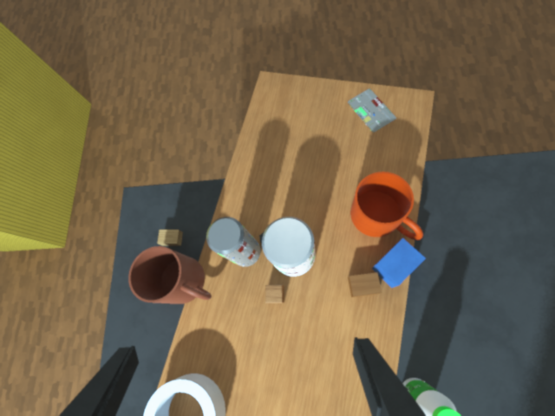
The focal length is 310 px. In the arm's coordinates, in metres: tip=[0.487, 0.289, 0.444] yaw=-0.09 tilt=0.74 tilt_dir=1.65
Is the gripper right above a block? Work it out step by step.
Block: pixel (274, 294)
Where the gripper would land, going straight down: (302, 320)
Gap right in the image ≈ -0.042 m
Gap up in the image ≈ 0.041 m
Image right, in the arm's axes = (cos(yaw), sin(yaw)) = (cos(-0.09), sin(-0.09)) = (0.996, -0.090)
Image up, in the arm's axes = (-sin(yaw), cos(yaw)) = (0.090, 0.996)
Move = gap right * image right + gap up * image up = -0.042 * (0.996, -0.090) + 0.041 * (0.090, 0.996) = (-0.038, 0.045) m
Goal = tip + move = (0.487, 0.289) + (-0.038, 0.045) = (0.449, 0.334) m
Length of the move = sqrt((-0.038)^2 + 0.045^2) = 0.059 m
Lined up (within 0.02 m)? 0.059 >= 0.02, so no
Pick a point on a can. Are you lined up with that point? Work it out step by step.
Can: pixel (290, 245)
Where the gripper would land, going straight down: (302, 320)
Gap right in the image ≈ -0.006 m
Gap up in the image ≈ 0.101 m
Image right, in the arm's axes = (cos(yaw), sin(yaw)) = (cos(-0.09), sin(-0.09)) = (0.996, -0.090)
Image up, in the arm's axes = (-sin(yaw), cos(yaw)) = (0.090, 0.996)
Move = gap right * image right + gap up * image up = -0.006 * (0.996, -0.090) + 0.101 * (0.090, 0.996) = (0.003, 0.101) m
Goal = tip + move = (0.487, 0.289) + (0.003, 0.101) = (0.490, 0.390) m
Length of the move = sqrt(0.003^2 + 0.101^2) = 0.101 m
Lined up (within 0.02 m)? 0.101 >= 0.02, so no
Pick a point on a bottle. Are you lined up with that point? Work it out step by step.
Bottle: pixel (430, 399)
Where the gripper would land, going straight down: (302, 320)
Gap right in the image ≈ 0.151 m
Gap up in the image ≈ -0.088 m
Image right, in the arm's axes = (cos(yaw), sin(yaw)) = (cos(-0.09), sin(-0.09)) = (0.996, -0.090)
Image up, in the arm's axes = (-sin(yaw), cos(yaw)) = (0.090, 0.996)
Move = gap right * image right + gap up * image up = 0.151 * (0.996, -0.090) + (-0.088) * (0.090, 0.996) = (0.142, -0.101) m
Goal = tip + move = (0.487, 0.289) + (0.142, -0.101) = (0.629, 0.188) m
Length of the move = sqrt(0.142^2 + (-0.101)^2) = 0.174 m
Lined up (within 0.02 m)? 0.174 >= 0.02, so no
